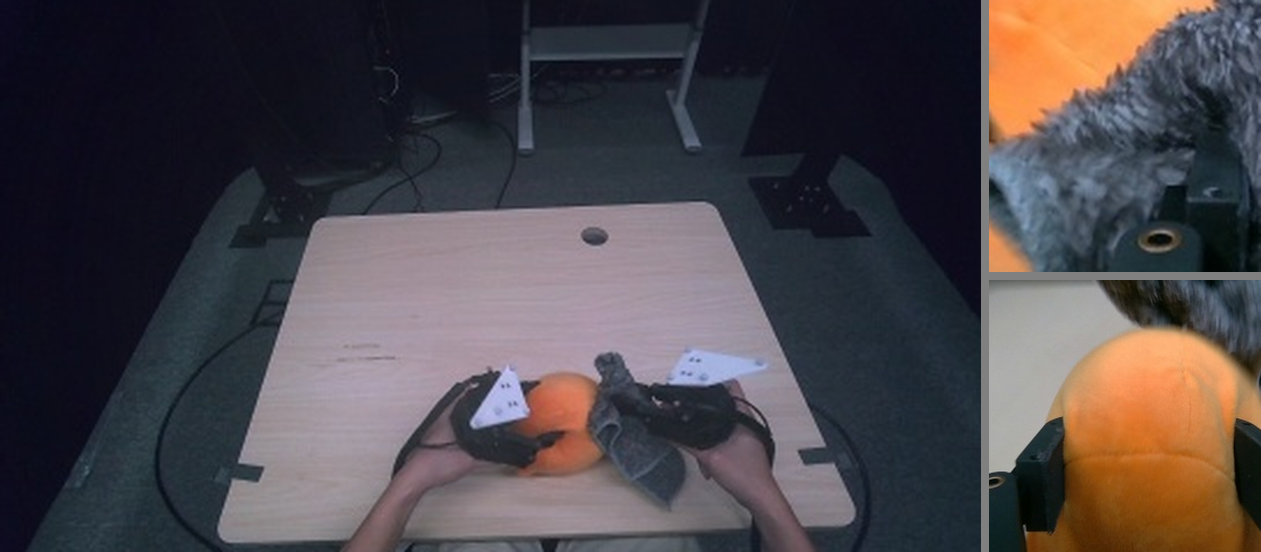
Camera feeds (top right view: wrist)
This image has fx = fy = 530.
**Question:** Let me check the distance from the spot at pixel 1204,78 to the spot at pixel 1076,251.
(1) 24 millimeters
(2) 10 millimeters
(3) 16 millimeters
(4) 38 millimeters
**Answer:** 4

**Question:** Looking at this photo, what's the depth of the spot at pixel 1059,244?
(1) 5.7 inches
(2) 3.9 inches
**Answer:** 2

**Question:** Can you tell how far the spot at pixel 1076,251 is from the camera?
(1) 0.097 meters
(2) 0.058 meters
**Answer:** 1

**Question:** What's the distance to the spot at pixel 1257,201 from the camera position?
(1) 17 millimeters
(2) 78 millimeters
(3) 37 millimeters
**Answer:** 2

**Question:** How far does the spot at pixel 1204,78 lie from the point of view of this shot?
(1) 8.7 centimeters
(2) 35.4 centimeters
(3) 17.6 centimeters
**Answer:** 1

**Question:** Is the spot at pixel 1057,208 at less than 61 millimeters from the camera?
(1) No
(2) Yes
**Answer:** 1

